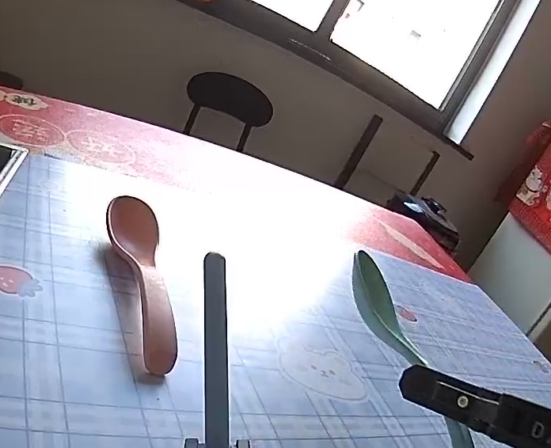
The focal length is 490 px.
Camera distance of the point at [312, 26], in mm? Around 1540mm
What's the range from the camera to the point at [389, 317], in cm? Around 26.2cm
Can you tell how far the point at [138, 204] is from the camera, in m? Around 0.321m
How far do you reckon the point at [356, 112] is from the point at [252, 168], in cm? Around 105.9cm
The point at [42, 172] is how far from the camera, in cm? Around 34.7cm
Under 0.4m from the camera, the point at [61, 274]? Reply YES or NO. YES
